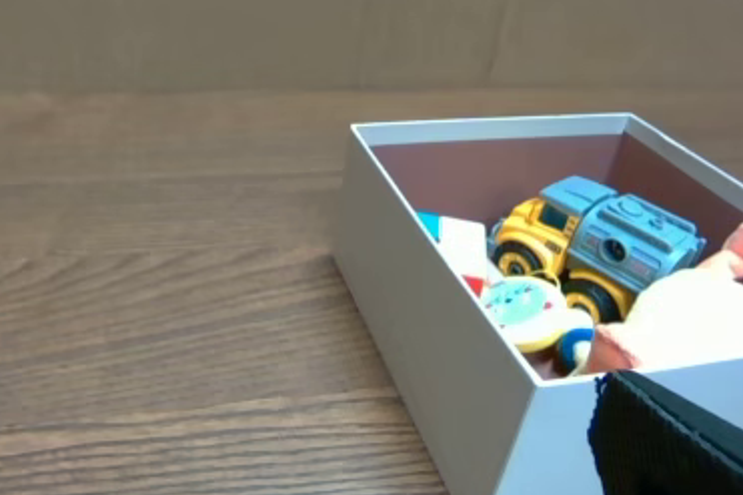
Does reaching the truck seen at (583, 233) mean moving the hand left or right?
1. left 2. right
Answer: 2.
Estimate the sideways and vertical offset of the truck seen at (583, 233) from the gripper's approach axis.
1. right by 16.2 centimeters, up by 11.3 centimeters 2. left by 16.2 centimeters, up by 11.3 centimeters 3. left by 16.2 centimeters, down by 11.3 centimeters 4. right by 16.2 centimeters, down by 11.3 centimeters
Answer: 4.
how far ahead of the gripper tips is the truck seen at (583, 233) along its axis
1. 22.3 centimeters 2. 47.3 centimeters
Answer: 1.
